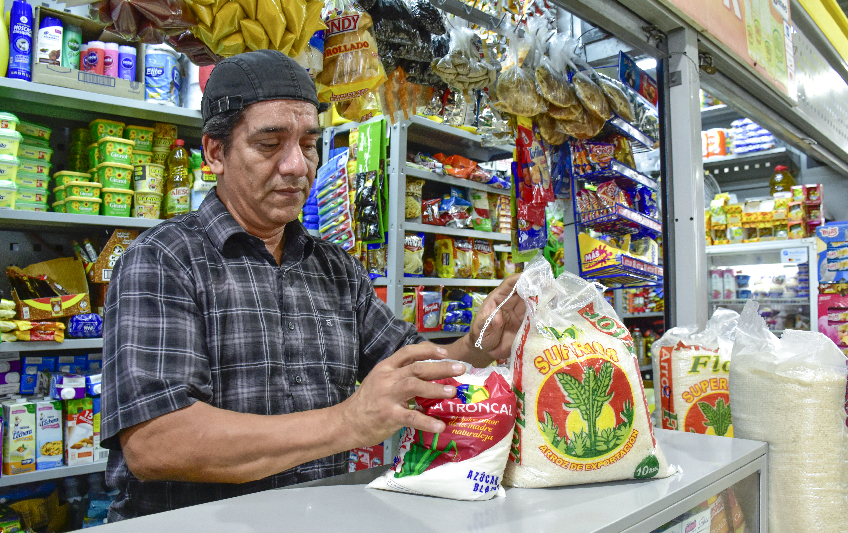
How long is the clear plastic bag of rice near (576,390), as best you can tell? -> 0.37 m
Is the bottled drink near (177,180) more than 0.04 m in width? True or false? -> true
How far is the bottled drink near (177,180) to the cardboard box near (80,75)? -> 0.44 m
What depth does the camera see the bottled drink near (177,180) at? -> 2.38 m
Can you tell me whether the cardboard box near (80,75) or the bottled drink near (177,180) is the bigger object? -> the cardboard box
